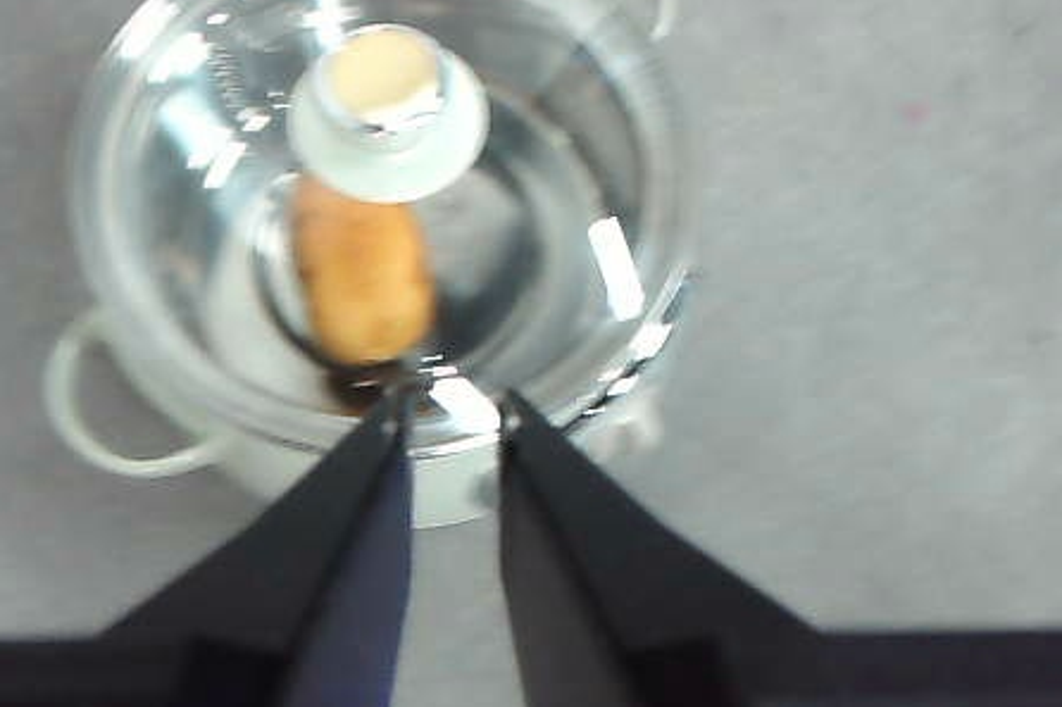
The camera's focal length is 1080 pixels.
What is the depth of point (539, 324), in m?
0.51
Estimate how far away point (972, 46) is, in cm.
61.3
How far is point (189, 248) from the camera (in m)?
0.46
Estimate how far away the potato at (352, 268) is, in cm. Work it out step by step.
Actual span ≈ 5.4 cm
Edges: (300, 280), (425, 252)
Apparent span = √((425 - 300)² + (280 - 252)²) = 128 px
Distance = focal length · actual span / apparent span = 1080 · 5.4 / 128 = 45.6 cm
